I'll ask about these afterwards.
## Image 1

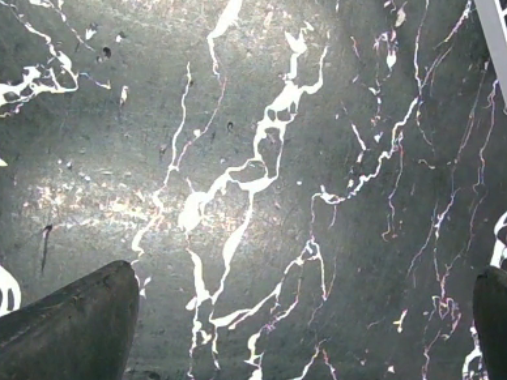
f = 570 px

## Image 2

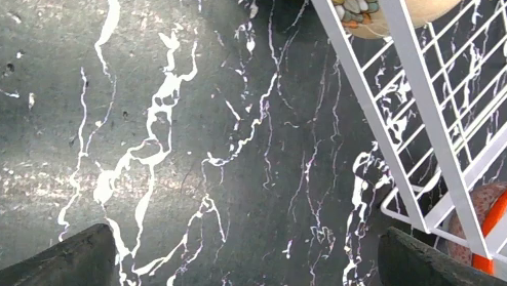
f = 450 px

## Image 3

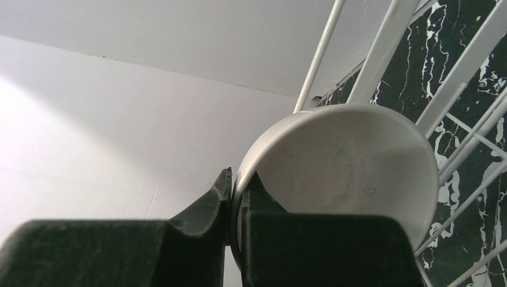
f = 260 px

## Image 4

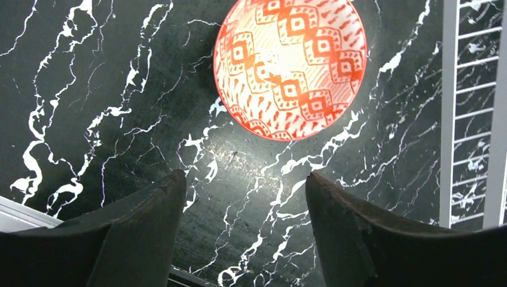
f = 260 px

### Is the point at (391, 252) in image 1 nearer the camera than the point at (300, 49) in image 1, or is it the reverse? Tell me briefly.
the point at (300, 49) in image 1

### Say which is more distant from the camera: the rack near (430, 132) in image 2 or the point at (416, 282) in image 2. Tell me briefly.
The rack near (430, 132) in image 2 is the more distant one.

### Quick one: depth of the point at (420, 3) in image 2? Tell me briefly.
Close to 24.2 cm.

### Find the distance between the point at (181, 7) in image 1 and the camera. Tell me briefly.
I'd estimate 25.1 cm.

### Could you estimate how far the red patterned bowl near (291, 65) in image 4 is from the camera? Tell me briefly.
23.6 cm.

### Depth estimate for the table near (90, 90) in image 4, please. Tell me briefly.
The camera is 25.0 cm from the table near (90, 90) in image 4.

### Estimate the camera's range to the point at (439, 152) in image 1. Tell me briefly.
Around 32.7 cm.

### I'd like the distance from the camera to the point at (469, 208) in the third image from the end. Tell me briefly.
Approximately 29.0 cm.

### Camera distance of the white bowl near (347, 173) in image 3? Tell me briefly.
Roughly 16.1 cm from the viewpoint.

